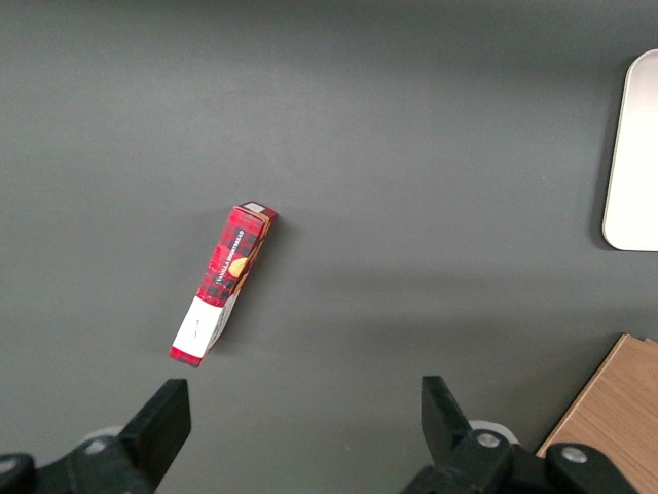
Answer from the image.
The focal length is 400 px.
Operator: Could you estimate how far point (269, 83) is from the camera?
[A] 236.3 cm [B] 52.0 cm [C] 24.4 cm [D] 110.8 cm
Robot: [B] 52.0 cm
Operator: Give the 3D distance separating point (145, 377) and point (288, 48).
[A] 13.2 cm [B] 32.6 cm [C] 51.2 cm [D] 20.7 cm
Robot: [C] 51.2 cm
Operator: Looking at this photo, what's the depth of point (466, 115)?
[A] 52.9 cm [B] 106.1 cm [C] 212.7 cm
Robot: [A] 52.9 cm
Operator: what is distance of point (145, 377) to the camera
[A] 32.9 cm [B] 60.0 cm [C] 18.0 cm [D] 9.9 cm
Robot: [B] 60.0 cm
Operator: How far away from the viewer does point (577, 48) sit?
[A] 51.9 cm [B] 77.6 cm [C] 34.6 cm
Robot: [A] 51.9 cm
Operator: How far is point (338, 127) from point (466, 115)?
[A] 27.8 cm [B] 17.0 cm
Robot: [B] 17.0 cm
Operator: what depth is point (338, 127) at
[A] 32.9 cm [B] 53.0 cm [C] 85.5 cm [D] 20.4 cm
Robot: [B] 53.0 cm
